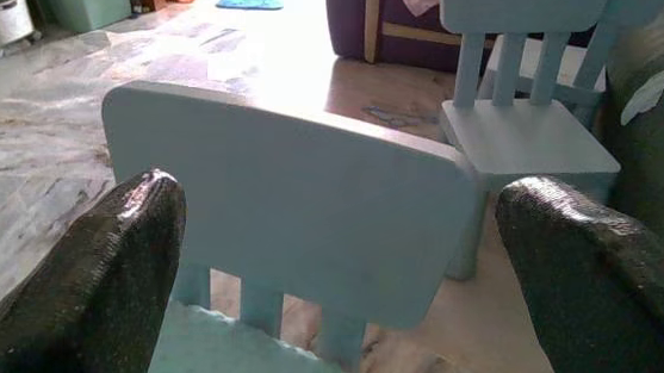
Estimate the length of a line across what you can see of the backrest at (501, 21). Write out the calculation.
True size ≈ 34.9 cm
Edge pixels: (441, 21), (595, 21)
Size in the image = 595 − 441 = 154 px
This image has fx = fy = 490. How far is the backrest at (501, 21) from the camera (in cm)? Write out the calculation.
Distance from the camera = focal length × true size / size in the image = 490 × 34.9 / 154 = 111.0 cm
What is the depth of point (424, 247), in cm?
42.1
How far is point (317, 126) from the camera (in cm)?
41.9
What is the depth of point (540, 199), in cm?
8.8
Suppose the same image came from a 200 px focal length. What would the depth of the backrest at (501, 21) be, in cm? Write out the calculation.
Distance from the camera = focal length × true size / size in the image = 200 × 34.9 / 154 = 45.3 cm
